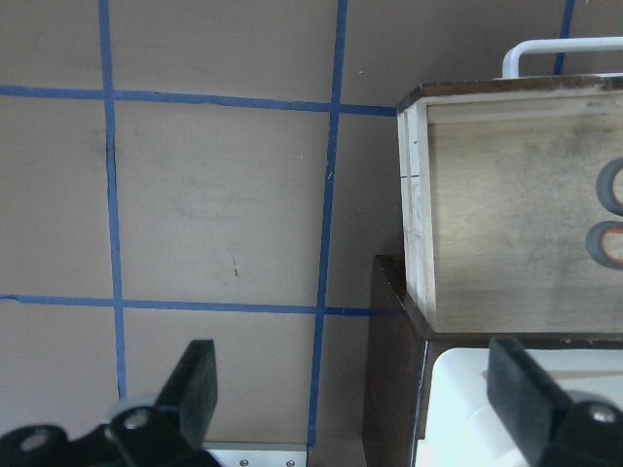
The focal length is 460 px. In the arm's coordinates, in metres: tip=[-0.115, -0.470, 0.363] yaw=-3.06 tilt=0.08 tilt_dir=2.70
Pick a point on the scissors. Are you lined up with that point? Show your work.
Scissors: at (608, 199)
Going straight down, the gripper lands at: (315, 188)
Offset right in the picture ≈ 0.263 m
Offset up in the picture ≈ 0.001 m
Picture right, in the arm's axes = (cos(yaw), sin(yaw)) = (cos(-3.06), sin(-3.06)) = (-0.997, -0.082)
Picture up, in the arm's axes = (-sin(yaw), cos(yaw)) = (0.082, -0.997)
Move = offset right × picture right + offset up × picture up = 0.263 × (-0.997, -0.082) + 0.001 × (0.082, -0.997) = (-0.262, -0.023) m
Target = tip + move = (-0.115, -0.470) + (-0.262, -0.023) = (-0.377, -0.493) m
Length of the move = √((-0.262)² + (-0.023)²) = 0.263 m
Lined up (within 0.02 m)? 0.263 ≥ 0.02, so no
